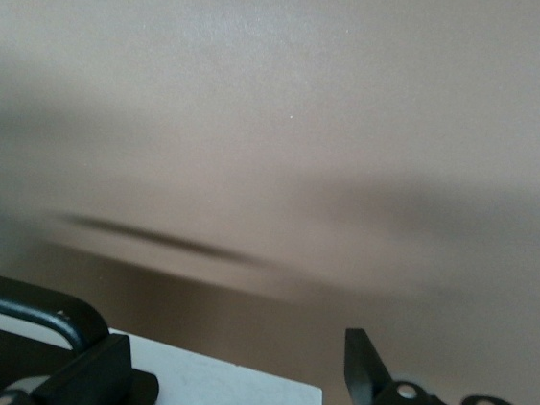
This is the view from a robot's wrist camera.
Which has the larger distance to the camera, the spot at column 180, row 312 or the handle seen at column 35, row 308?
The spot at column 180, row 312.
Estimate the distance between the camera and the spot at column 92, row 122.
Roughly 27.1 cm.
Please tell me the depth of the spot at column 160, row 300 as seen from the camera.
Roughly 29.4 cm.
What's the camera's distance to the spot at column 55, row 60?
Roughly 26.5 cm.
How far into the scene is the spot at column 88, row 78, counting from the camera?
Roughly 26.4 cm.
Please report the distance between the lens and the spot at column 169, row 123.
Roughly 26.1 cm.
